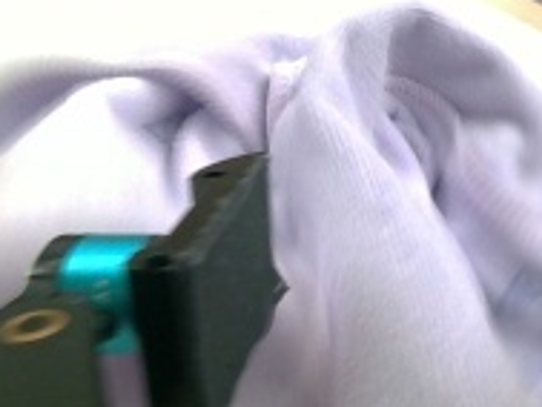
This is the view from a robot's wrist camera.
**Looking at this photo, what's the depth of the point at x=67, y=24? Reply in plain English.**
Maybe 12.5 inches.

**the depth at the point at x=351, y=1? Reply in plain English.**
I'd estimate 15.1 inches.

**Pick the nearer of the point at x=514, y=27 and the point at x=15, y=47. Reply in plain English.**
The point at x=15, y=47, by the look of it.

